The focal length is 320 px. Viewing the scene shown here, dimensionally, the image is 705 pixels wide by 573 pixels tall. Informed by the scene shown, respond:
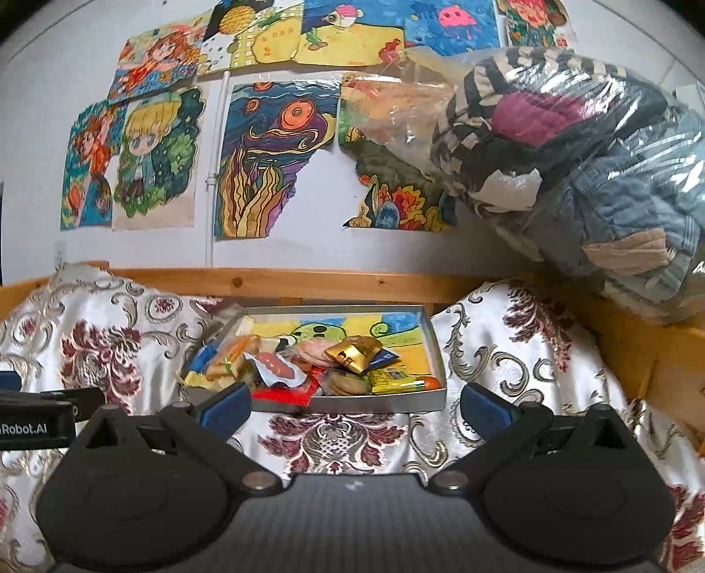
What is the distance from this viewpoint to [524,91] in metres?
0.327

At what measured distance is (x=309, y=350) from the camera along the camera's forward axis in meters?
0.459

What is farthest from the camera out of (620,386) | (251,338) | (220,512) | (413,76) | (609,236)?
(413,76)

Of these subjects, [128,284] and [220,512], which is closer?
[220,512]

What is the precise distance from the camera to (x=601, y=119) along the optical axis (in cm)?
27.5

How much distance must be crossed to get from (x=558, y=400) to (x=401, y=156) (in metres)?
0.452

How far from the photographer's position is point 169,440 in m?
0.074

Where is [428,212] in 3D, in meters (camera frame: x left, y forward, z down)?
(-0.156, 0.672, -0.199)

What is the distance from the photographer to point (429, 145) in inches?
18.30

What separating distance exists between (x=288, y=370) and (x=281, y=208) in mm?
391

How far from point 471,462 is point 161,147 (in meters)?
0.859

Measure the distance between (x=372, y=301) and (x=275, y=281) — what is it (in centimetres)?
19.1

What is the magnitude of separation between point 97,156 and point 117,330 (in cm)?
59.3

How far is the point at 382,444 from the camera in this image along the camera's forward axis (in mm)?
356

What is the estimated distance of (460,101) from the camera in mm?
388

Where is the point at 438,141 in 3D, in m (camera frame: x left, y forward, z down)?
(-0.123, 0.433, -0.244)

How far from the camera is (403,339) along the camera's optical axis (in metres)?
0.548

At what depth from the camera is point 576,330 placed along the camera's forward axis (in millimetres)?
441

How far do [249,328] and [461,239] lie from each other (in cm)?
47.8

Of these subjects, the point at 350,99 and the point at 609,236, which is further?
the point at 350,99

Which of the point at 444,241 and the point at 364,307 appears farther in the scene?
the point at 444,241

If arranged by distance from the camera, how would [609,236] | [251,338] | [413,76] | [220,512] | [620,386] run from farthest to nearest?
[413,76] → [251,338] → [620,386] → [609,236] → [220,512]

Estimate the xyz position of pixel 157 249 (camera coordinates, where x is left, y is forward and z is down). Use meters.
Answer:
(0.474, 0.670, -0.134)
